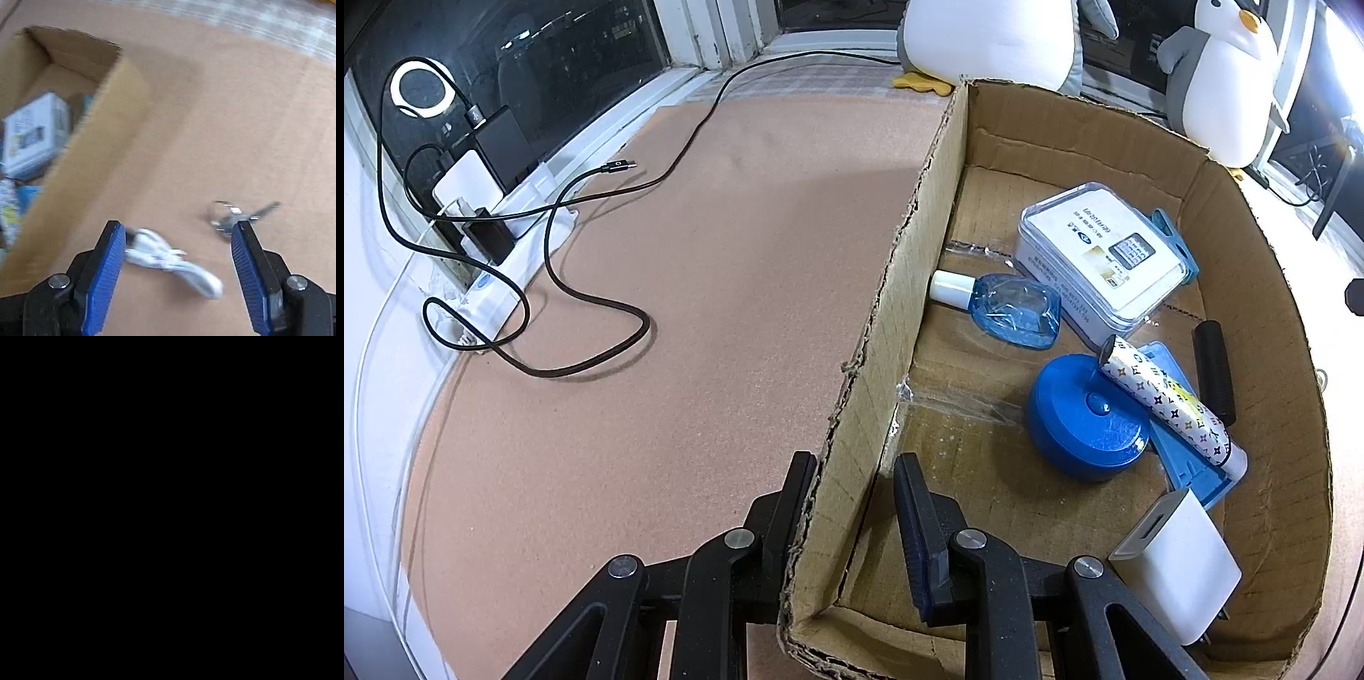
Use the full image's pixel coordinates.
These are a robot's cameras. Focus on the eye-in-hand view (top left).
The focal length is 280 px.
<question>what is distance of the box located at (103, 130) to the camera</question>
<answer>Seen from the camera, the box located at (103, 130) lies at a depth of 18.7 cm.</answer>
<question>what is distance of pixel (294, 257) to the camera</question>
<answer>Seen from the camera, pixel (294, 257) lies at a depth of 16.4 cm.</answer>
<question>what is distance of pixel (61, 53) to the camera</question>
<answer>Seen from the camera, pixel (61, 53) lies at a depth of 26.2 cm.</answer>
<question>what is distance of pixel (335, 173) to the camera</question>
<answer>Seen from the camera, pixel (335, 173) lies at a depth of 17.1 cm.</answer>
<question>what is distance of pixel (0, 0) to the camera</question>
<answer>Seen from the camera, pixel (0, 0) lies at a depth of 45.0 cm.</answer>
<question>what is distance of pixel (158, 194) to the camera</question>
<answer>Seen from the camera, pixel (158, 194) lies at a depth of 20.8 cm.</answer>
